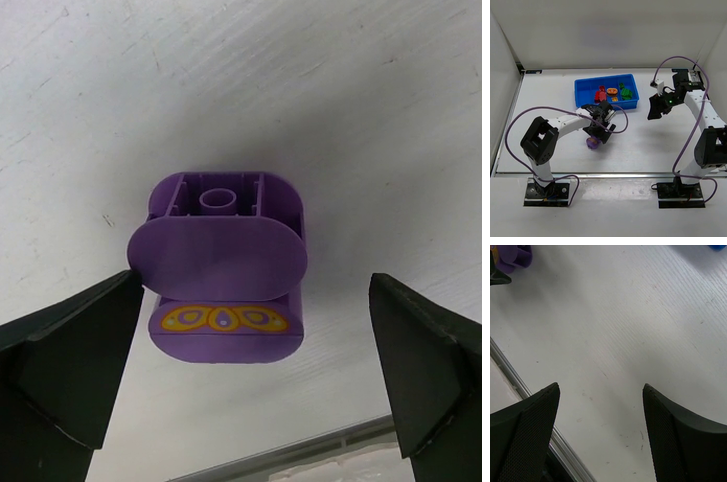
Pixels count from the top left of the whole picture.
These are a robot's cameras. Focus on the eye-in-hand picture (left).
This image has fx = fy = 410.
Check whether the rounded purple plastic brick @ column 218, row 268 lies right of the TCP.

no

